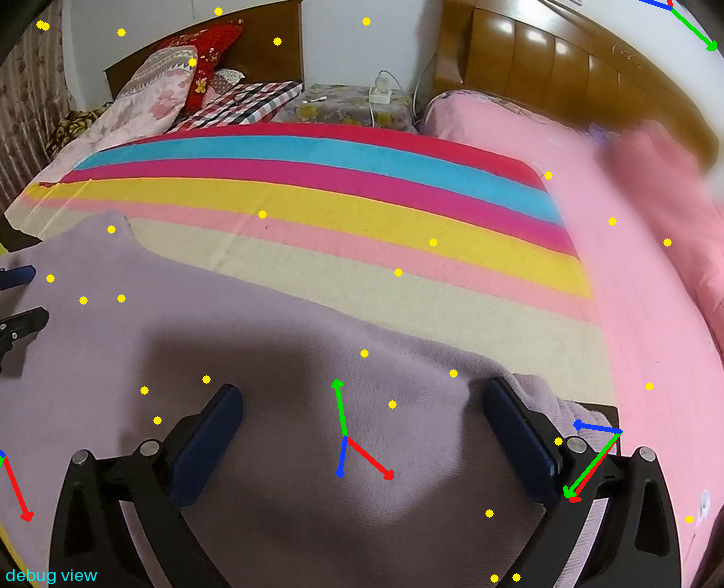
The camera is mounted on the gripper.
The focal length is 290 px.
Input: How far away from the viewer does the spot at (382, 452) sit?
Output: Its depth is about 90 millimeters.
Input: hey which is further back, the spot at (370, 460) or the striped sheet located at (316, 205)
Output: The farther one is the striped sheet located at (316, 205).
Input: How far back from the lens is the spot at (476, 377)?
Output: Estimated at 108 millimeters.
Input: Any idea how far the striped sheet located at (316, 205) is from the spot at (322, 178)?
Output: 39 millimeters or so.
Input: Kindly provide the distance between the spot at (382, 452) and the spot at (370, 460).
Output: My estimate is 5 millimeters.
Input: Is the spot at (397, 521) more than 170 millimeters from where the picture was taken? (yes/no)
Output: no
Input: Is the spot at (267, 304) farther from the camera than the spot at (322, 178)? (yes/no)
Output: no
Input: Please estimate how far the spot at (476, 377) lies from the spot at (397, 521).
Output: My estimate is 63 millimeters.
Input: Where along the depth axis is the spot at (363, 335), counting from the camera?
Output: Maybe 119 millimeters.
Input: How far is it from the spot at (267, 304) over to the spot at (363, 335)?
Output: Best guess: 46 millimeters.
